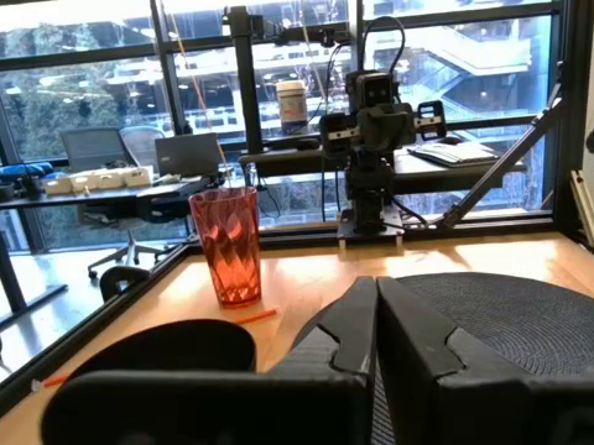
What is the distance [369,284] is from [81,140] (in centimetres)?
345.0

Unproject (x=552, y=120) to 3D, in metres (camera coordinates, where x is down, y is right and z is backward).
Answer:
(-0.174, 0.435, -0.637)

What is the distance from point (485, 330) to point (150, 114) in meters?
3.683

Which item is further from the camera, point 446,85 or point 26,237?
point 26,237

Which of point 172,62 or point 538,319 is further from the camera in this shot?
point 172,62

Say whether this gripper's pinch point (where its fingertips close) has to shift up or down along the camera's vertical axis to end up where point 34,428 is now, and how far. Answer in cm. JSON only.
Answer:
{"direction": "down", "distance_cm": 16.6}

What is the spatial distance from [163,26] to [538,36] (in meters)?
2.976

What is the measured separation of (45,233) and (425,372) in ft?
14.018

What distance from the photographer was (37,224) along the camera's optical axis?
12.178 ft

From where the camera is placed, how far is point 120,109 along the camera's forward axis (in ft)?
11.935

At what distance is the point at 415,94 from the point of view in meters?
3.160

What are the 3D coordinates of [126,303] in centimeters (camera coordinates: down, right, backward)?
(11.9, -24.7, -61.5)

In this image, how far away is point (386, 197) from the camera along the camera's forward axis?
0.756 metres

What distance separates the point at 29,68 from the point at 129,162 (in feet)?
5.005

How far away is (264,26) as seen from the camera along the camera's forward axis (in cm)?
113.2

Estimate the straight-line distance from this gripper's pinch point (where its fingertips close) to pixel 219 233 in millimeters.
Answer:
444

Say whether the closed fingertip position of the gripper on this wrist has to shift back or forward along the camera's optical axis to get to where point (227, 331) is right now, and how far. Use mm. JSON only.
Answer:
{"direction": "forward", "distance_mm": 295}

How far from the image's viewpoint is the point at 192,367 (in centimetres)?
42.2

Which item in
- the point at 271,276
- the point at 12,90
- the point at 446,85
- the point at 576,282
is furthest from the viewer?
the point at 12,90

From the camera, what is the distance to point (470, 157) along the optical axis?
1.024 m

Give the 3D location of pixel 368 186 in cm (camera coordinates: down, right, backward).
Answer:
(-6.7, 13.2, -73.0)

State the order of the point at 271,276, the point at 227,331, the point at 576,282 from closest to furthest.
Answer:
the point at 227,331 → the point at 576,282 → the point at 271,276

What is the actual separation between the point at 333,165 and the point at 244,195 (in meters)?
0.168

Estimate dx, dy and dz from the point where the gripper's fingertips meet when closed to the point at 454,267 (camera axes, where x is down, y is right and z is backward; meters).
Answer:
(0.049, 0.220, -0.483)

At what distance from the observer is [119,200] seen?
6.747 feet

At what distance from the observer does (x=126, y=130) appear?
2999 millimetres

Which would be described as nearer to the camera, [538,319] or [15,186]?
[538,319]
